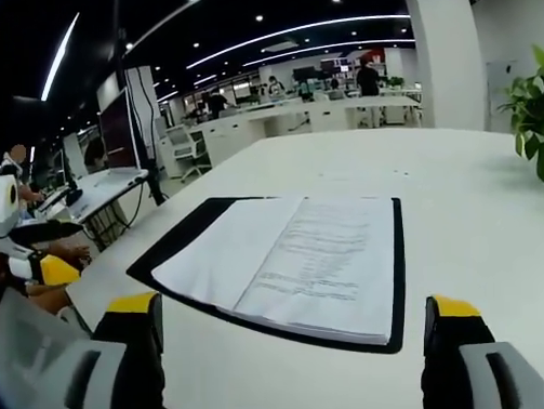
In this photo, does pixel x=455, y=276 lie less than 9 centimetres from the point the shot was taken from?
no

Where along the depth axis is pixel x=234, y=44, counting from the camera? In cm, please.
452.3

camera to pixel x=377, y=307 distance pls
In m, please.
0.208

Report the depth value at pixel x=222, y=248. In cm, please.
39.4

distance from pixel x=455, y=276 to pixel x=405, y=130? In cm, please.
87.7

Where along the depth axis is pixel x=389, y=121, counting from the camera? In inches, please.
159.6

